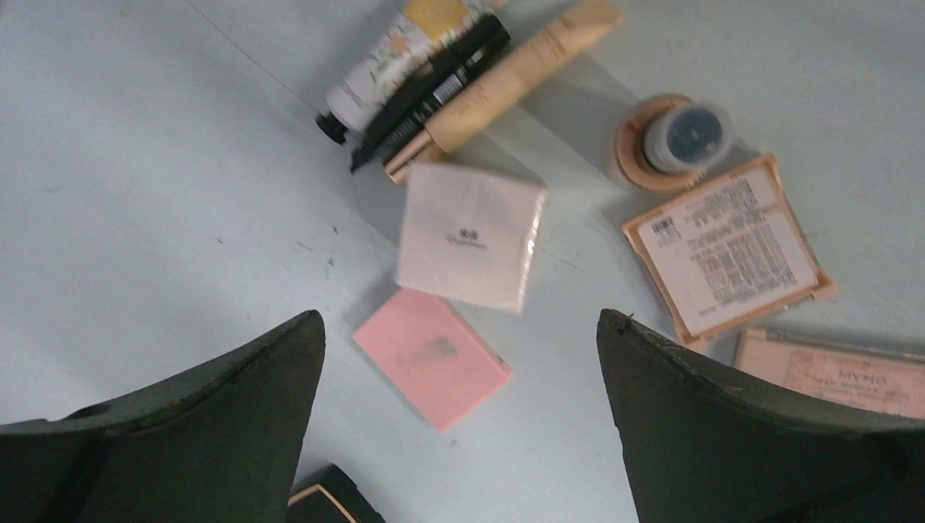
Prompt: Sweeping your eyes left to right across the picture, which one do you see second, the beige black-capped bottle near x=668, y=140 or the pink palette?
(A) the beige black-capped bottle
(B) the pink palette
Response: (A)

Prompt: If the beige black-capped bottle near x=668, y=140 and the pink palette traded places in a tray, with the beige black-capped bottle near x=668, y=140 moving to where the pink palette is, which way in the image would the beige black-capped bottle near x=668, y=140 move, left or right?
(A) right
(B) left
Response: (B)

Prompt: Moving at the same steady speed straight from the camera, which could the gripper reach last, the beige black-capped bottle near x=668, y=140 or the pink palette?
(A) the beige black-capped bottle
(B) the pink palette
Response: (B)

Prompt: Suppose a lens blur is added that grows stronger with distance from the camera. Which of the pink palette or the beige black-capped bottle near x=668, y=140 would be more blurred?
(A) the beige black-capped bottle
(B) the pink palette
Response: (B)

